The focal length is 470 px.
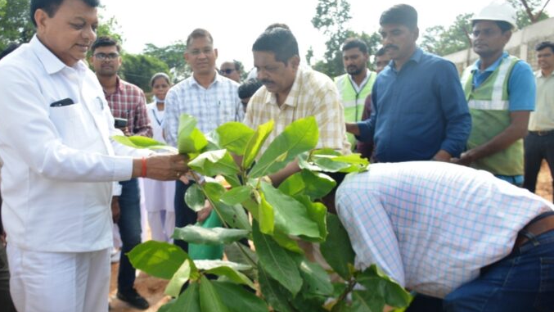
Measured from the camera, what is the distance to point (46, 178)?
1792mm

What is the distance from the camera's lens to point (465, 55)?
15438 millimetres

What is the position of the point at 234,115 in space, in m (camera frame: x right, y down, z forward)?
(-0.34, -0.32, 3.73)

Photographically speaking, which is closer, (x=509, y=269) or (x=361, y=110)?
(x=509, y=269)

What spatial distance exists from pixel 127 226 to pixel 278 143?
2.20 meters

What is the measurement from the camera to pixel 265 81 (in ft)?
8.57

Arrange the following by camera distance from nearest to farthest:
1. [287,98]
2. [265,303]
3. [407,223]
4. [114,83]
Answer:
[265,303] → [407,223] → [287,98] → [114,83]

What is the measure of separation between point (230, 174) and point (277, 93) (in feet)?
4.36

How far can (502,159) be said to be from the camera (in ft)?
9.44

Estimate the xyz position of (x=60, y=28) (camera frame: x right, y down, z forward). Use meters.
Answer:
(-0.87, -0.51, 1.88)

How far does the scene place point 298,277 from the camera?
53.4 inches

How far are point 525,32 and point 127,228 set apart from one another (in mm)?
11723

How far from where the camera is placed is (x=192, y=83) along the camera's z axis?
12.2 ft

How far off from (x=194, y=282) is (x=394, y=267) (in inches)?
27.0

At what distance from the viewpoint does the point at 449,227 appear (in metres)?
1.64

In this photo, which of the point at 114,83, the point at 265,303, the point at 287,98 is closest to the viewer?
the point at 265,303

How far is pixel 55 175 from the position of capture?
5.69ft

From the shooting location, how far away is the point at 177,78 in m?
54.8

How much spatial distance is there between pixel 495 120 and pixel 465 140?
361 mm

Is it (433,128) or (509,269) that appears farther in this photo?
(433,128)

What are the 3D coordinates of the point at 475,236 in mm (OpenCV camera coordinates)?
(676, 274, 1616)

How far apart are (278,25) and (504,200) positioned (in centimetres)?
246

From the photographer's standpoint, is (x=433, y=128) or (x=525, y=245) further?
(x=433, y=128)
